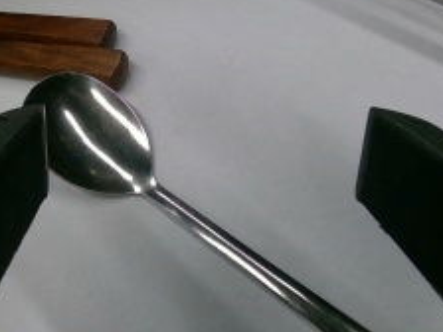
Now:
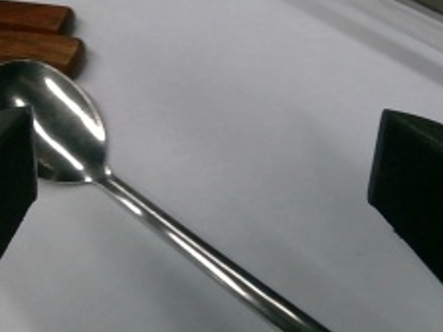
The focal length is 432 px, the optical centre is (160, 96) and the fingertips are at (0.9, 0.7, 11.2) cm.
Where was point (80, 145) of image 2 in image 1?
[126, 156]
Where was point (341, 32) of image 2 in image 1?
[386, 38]
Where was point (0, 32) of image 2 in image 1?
[45, 46]
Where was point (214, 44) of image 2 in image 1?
[256, 53]
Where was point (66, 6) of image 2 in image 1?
[108, 20]
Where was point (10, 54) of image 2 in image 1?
[56, 67]
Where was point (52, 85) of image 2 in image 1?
[97, 97]
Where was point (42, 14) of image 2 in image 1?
[85, 28]
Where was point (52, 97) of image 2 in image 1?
[97, 109]
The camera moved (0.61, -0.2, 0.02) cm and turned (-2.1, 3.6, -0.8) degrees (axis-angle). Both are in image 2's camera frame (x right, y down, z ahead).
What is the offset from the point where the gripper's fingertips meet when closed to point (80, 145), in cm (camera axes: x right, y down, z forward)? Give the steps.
Same point in image 1: (126, 156)
Lens distortion: small
Without the rotation = (126, 156) rotated by (2.1, -3.6, 0.8) degrees = (98, 140)
Shift in x = 98 - 80 = 18 px
Pixels from centre = 98 - 160 = -62 px
Depth = (focal length × move right - pixels from centre × move ahead) / shift = (432 × 0.61 - (-62) × 0.02) / 18 = (263.52 - (-1.24)) / 18 = 264.76 / 18 = 14.7 cm
Right of the camera = (x - centre x) × depth / focal length = (80 - 160) × 14.7 / 432 = -2.7 cm
Down from the camera = (y - centre y) × depth / focal length = (145 - 96) × 14.7 / 432 = 1.7 cm
From the fingertips = (right, down, depth) - fingertips = (-2.7, 1.7, 14.7) - (0.9, 0.7, 11.2) = (-3.6, 1.0, 3.5) cm
Between the fingers? no
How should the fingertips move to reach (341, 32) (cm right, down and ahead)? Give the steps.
Same point in image 1: (386, 38)
Lens distortion: small, but the shift is too small to rely on once the turn is undone
Estimated depth ≈ 17.1 cm
Right of the camera = (x - centre x) × depth / focal length = (341 - 160) × 17.1 / 432 = 7.2 cm
Down from the camera = (y - centre y) × depth / focal length = (32 - 96) × 17.1 / 432 = -2.5 cm
From the fingertips = (right, down, depth) - fingertips = (7.2, -2.5, 17.1) - (0.9, 0.7, 11.2) = (6.3, -3.2, 5.9) cm
Between the fingers? no
